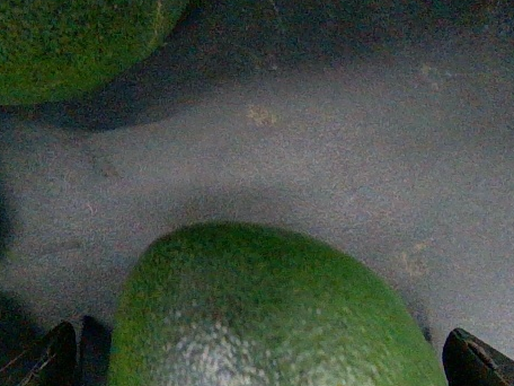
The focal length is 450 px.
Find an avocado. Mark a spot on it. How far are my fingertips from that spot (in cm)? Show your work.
Where the fingertips would meet: at (257, 342), depth ≈ 10.0 cm
Avocado: at (275, 377), depth ≈ 6.0 cm
Forward = object depth - fingertip depth = 6.0 - 10.0 = -4.0 cm
Right of the fingertips ≈ -0.1 cm
Down from the fingertips ≈ -0.4 cm
Total distance = sqrt(forward^2 + right^2 + down^2) = sqrt((-4.0)^2 + (-0.1)^2 + (-0.4)^2) = 4.0 cm
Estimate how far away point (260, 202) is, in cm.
10.6
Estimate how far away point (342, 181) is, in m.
0.11
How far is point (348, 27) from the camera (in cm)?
10.4
